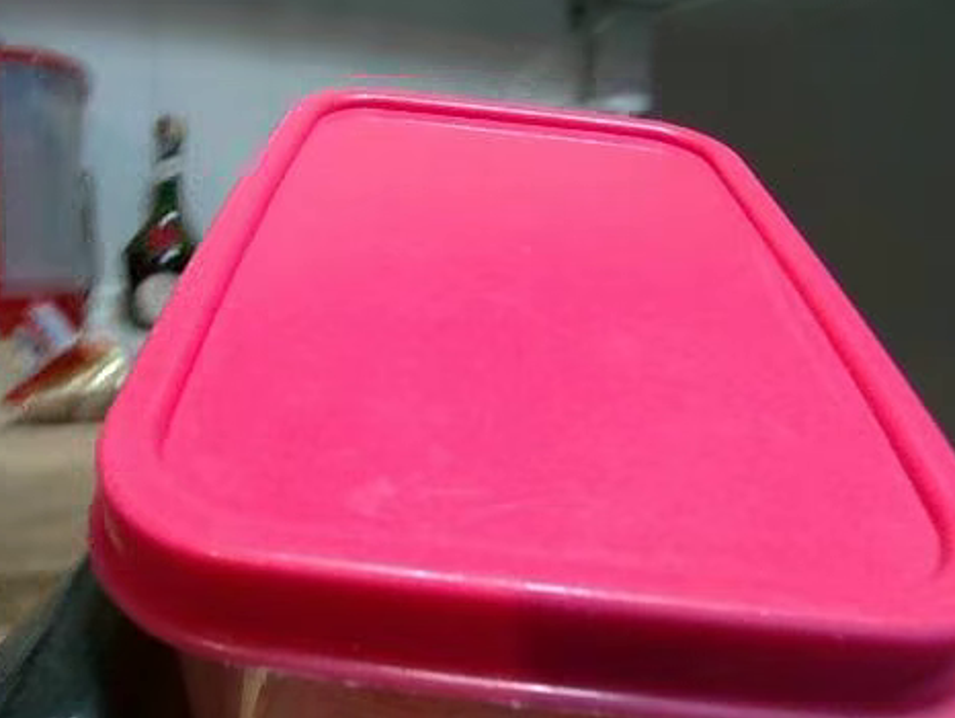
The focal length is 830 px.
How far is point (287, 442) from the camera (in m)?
0.058
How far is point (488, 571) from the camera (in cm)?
5.1
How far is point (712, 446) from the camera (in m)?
0.061
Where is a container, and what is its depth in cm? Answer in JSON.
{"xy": [529, 507], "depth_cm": 5.6}
